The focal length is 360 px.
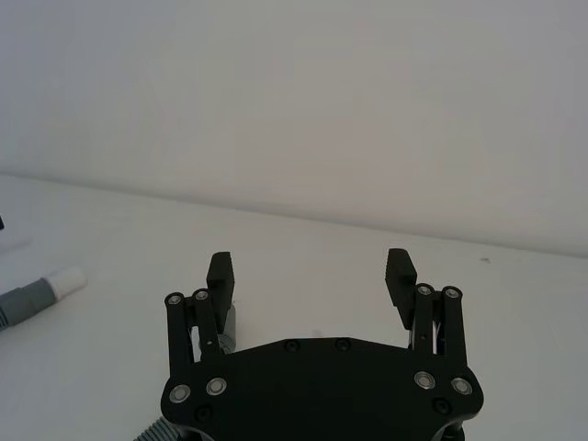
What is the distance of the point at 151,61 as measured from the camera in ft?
1.509

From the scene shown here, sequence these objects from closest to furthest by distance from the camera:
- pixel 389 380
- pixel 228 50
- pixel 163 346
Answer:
pixel 389 380 < pixel 163 346 < pixel 228 50

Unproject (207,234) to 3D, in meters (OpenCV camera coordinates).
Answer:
(-0.113, 0.018, 0.462)

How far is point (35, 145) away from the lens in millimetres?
578

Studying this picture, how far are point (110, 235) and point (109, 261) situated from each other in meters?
0.055

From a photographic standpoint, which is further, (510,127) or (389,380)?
(510,127)

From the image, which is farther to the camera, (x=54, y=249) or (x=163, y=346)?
(x=54, y=249)

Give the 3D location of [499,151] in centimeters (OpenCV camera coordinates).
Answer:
(22.0, -7.5, 38.7)

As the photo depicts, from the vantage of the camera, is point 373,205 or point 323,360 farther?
point 373,205

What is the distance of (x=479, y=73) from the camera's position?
1.171 ft

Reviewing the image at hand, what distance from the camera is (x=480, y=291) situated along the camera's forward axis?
0.358m

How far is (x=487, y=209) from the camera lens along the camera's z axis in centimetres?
42.5

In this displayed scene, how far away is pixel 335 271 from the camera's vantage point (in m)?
0.406

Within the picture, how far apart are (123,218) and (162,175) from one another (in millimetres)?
96

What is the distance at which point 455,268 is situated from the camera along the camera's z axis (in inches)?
15.59

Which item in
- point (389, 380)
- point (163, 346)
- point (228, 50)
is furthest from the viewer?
point (228, 50)

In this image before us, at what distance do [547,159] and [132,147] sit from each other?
0.536m

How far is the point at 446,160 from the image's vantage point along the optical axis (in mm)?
408

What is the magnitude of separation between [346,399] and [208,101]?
0.442 meters

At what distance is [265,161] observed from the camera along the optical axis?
487 mm

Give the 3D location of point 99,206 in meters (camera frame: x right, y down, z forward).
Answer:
(-0.281, -0.020, 0.514)

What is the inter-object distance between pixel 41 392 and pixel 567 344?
16.37 inches

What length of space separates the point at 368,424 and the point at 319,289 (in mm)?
285
